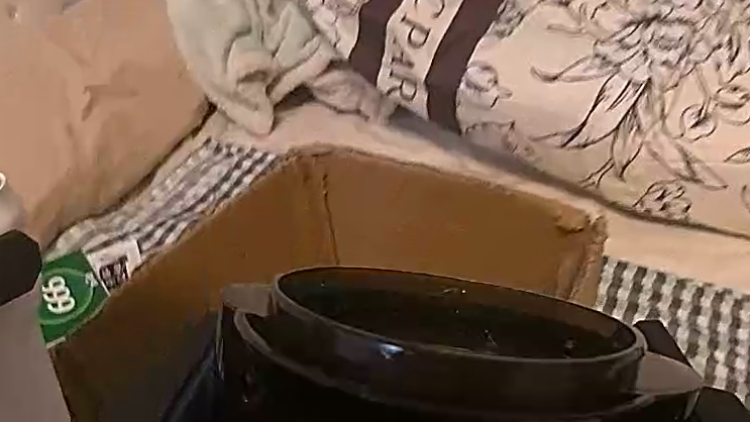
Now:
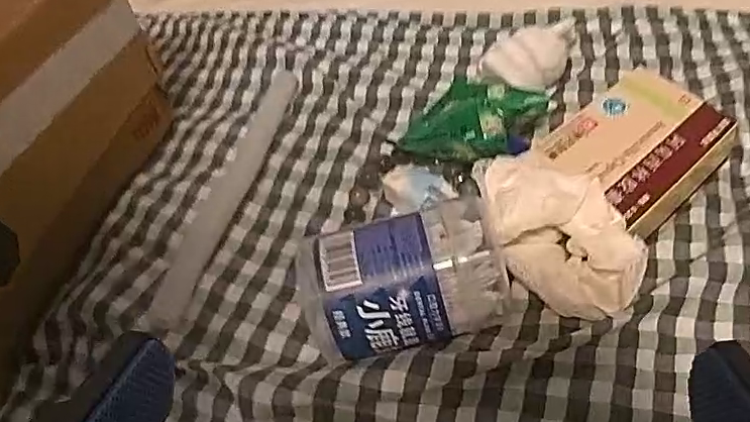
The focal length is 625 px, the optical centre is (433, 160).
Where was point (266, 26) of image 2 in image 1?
[644, 285]
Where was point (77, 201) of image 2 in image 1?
out of view
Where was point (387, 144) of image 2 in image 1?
out of view
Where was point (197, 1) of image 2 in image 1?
hidden
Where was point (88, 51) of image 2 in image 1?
hidden
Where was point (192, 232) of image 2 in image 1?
out of view
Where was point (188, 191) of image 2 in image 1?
out of view
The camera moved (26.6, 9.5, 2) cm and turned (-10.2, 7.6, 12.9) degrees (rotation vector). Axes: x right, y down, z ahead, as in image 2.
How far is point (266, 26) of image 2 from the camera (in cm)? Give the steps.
In image 1: (644, 285)
Lens distortion: too large to triangulate
Estimated depth ≈ 51.8 cm
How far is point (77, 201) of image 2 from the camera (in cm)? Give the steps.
In image 1: out of view, so can't triangulate
Estimated depth ≈ 34.1 cm
